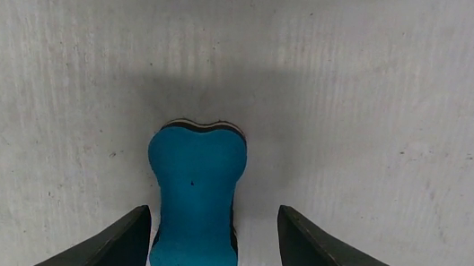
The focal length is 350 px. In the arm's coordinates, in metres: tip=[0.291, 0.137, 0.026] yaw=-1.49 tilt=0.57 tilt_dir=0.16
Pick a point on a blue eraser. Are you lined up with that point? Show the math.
Blue eraser: at (195, 205)
Where the gripper would land: (212, 216)
Gap right in the picture ≈ -0.006 m
Gap up in the picture ≈ 0.007 m
Picture right, in the arm's axes = (cos(yaw), sin(yaw)) = (cos(-1.49), sin(-1.49)) = (0.081, -0.997)
Picture up, in the arm's axes = (-sin(yaw), cos(yaw)) = (0.997, 0.081)
Move = gap right * picture right + gap up * picture up = -0.006 * (0.081, -0.997) + 0.007 * (0.997, 0.081) = (0.006, 0.007) m
Target = tip + move = (0.291, 0.137) + (0.006, 0.007) = (0.297, 0.144) m
Length of the move = sqrt(0.006^2 + 0.007^2) = 0.009 m
Lined up (within 0.02 m)? 0.009 < 0.02, so yes
